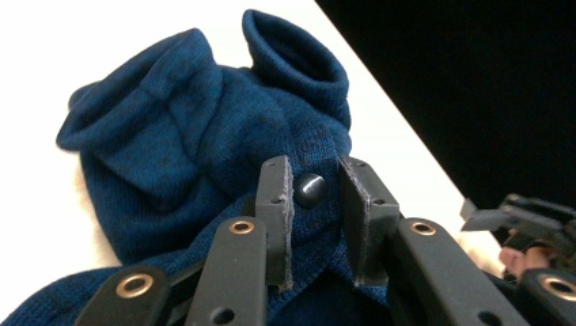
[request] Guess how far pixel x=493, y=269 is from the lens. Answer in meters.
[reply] 0.378 metres
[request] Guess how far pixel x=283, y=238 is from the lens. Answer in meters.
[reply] 0.077 metres
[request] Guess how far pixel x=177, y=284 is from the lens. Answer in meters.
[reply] 0.061 metres
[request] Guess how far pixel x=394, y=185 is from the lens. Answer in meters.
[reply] 0.344 metres
